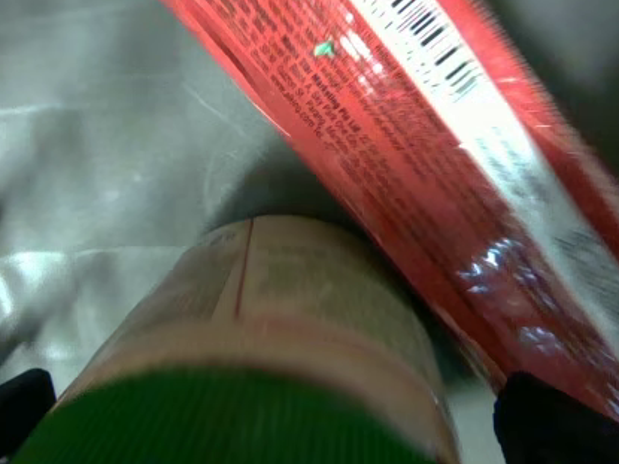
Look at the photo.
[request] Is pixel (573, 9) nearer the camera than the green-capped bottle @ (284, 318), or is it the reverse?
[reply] Looks like the green-capped bottle @ (284, 318).
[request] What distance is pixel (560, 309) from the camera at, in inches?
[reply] 3.8 inches, roughly.
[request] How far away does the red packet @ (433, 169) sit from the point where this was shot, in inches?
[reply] It's about 3.4 inches away.
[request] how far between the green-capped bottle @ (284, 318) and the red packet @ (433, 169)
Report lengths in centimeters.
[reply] Looks like 3.9 centimeters.
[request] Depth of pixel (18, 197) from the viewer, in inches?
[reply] Maybe 4.7 inches.
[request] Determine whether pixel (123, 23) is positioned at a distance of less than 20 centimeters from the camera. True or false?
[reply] True
